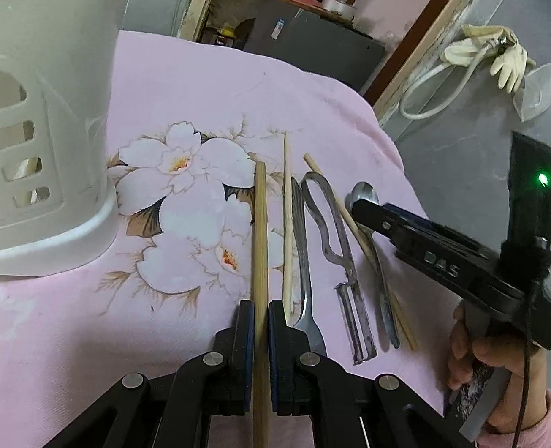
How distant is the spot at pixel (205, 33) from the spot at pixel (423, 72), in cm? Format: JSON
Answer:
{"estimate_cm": 143.9}
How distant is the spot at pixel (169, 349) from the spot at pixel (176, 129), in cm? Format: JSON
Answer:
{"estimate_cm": 15.9}
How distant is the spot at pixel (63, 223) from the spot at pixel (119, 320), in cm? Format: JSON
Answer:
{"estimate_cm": 5.0}
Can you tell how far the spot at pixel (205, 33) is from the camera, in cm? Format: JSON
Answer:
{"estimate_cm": 138.1}
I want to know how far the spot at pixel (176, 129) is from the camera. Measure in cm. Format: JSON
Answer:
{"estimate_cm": 18.3}
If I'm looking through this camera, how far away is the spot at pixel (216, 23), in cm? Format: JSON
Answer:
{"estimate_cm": 142.2}
